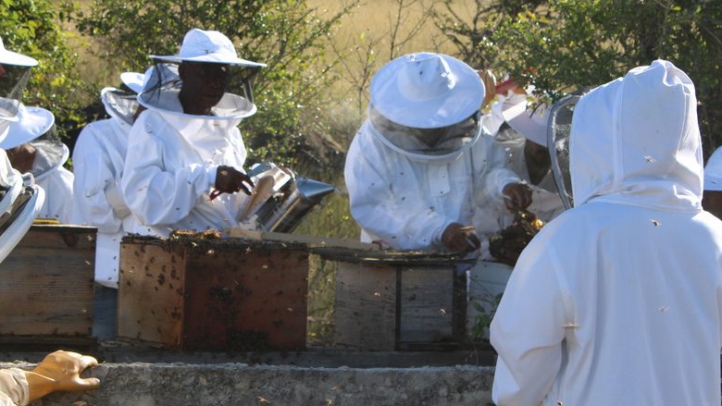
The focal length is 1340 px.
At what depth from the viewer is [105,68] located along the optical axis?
12.3m

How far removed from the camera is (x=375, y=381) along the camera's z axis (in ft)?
13.4

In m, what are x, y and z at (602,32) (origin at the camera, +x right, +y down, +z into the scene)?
(1.09, -0.77, 6.13)

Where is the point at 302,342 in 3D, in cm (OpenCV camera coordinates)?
(-21, 49, 474)

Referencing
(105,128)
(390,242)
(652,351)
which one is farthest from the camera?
(105,128)

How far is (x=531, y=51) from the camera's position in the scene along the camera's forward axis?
616cm

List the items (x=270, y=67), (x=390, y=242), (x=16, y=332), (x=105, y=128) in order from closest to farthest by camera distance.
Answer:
(x=16, y=332), (x=390, y=242), (x=105, y=128), (x=270, y=67)

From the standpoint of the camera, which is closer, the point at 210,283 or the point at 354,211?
the point at 210,283

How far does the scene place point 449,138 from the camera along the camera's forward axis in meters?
5.83

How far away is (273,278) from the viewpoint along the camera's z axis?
15.3 ft

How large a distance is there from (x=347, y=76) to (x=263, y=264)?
9.31 metres

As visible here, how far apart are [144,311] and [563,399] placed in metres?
2.02

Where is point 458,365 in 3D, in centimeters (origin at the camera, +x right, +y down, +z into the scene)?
(31, 52, 428)

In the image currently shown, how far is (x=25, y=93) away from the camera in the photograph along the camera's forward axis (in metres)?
8.63

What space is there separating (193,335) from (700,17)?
267 centimetres

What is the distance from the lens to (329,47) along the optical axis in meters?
14.0

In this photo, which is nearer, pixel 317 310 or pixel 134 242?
pixel 134 242

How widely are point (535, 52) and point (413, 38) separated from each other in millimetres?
8274

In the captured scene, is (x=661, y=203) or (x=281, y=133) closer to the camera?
(x=661, y=203)

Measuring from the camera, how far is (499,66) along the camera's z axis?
6585 mm

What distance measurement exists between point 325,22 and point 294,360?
4.88 meters

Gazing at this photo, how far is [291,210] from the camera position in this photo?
5.71 metres

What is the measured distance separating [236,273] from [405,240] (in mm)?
1174
